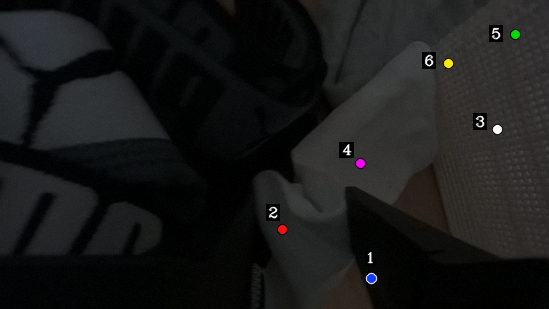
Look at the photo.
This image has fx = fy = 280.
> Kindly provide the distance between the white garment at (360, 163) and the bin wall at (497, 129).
10.0 cm
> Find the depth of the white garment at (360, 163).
14.2 cm
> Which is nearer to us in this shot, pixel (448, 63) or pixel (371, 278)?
pixel (371, 278)
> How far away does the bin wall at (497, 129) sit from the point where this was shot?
17.0 cm
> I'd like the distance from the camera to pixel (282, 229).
9.9 cm
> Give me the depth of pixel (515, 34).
15.2 cm
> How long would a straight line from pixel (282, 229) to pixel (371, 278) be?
3.2 cm
